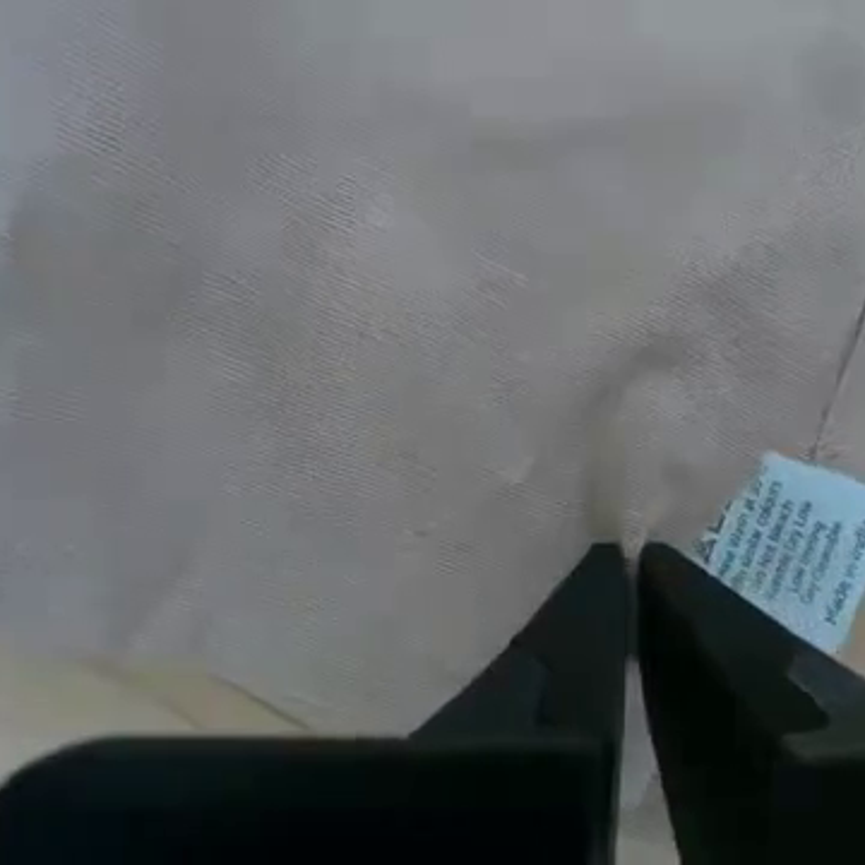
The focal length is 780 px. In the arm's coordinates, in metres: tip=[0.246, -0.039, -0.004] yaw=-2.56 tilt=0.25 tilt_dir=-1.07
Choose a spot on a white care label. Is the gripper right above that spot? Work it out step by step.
White care label: at (801, 551)
Spot straight below the gripper: (621, 559)
Error right in the picture: about 0.027 m
Error up in the picture: about 0.000 m
Picture right, in the arm's axes = (cos(yaw), sin(yaw)) = (cos(-2.56), sin(-2.56)) = (-0.836, -0.549)
Picture up, in the arm's axes = (-sin(yaw), cos(yaw)) = (0.549, -0.836)
Move = error right * picture right + error up * picture up = 0.027 * (-0.836, -0.549) + 0.000 * (0.549, -0.836) = (-0.023, -0.015) m
Goal = tip + move = (0.246, -0.039) + (-0.023, -0.015) = (0.223, -0.054) m
Distance to move = sqrt((-0.023)^2 + (-0.015)^2) = 0.027 m
Lined up (within 0.02 m)? 0.027 >= 0.02, so no
